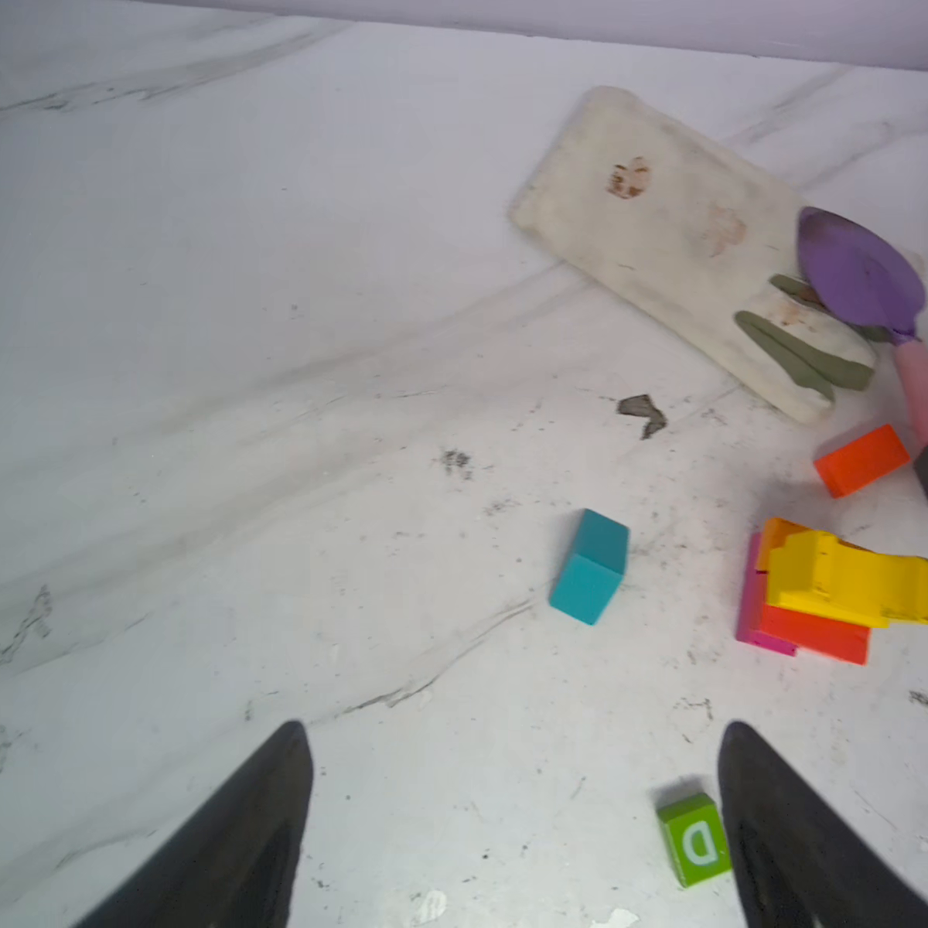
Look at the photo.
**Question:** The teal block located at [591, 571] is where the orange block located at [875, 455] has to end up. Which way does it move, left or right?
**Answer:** Left

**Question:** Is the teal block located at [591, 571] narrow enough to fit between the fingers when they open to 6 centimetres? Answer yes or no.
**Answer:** Yes

